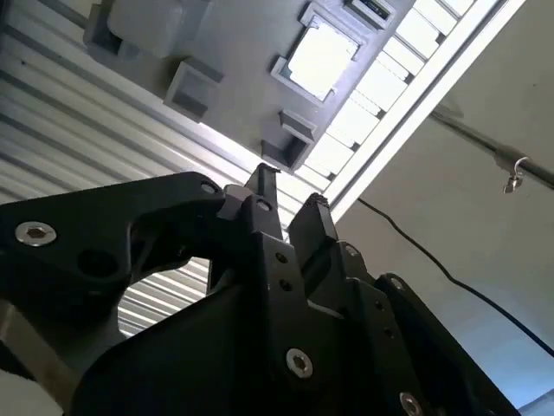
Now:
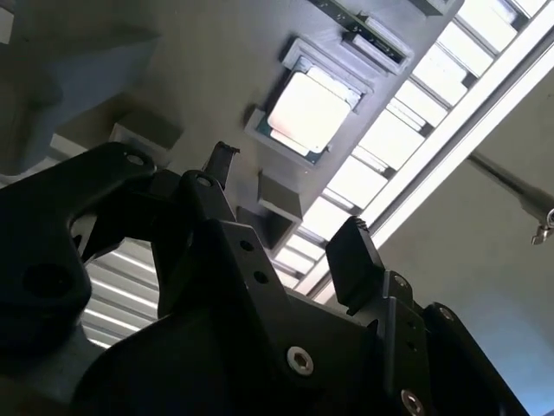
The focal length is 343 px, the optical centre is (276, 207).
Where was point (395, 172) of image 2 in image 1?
[384, 113]
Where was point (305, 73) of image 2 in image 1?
[317, 28]
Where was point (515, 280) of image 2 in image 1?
[505, 264]
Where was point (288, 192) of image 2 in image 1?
[303, 126]
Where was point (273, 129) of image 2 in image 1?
[292, 73]
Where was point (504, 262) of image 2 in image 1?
[494, 246]
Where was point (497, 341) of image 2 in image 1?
[489, 325]
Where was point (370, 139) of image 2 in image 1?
[364, 84]
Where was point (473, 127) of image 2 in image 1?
[444, 76]
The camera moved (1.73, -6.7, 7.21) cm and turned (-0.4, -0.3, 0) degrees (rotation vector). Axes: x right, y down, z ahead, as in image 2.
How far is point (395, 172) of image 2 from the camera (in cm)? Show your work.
Same point in image 1: (384, 113)
Lens distortion: small
Corrected for the turn = (384, 113) rotated by (0.4, 0.3, 0) degrees = (386, 110)
Parallax in y = 110 - 172 = -62 px
Pixels from centre = 110 - 207 = -97 px
Depth = (focal length * move down - pixels from centre * move ahead) / parallax = (343 * (-6.7) - (-97) * 7.21) / (-62) = (-2298.1 - (-699.37)) / (-62) = -1598.73 / (-62) = 25.8 cm
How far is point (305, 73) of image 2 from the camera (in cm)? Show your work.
Same point in image 1: (317, 28)
Lens distortion: small
Corrected for the turn = (317, 28) rotated by (0.4, 0.3, 0) degrees = (319, 25)
Parallax in y = 25 - 73 = -48 px
Pixels from centre = 25 - 207 = -182 px
Depth = (focal length * move down - pixels from centre * move ahead) / parallax = (343 * (-6.7) - (-182) * 7.21) / (-48) = (-2298.1 - (-1312.22)) / (-48) = -985.88 / (-48) = 20.5 cm
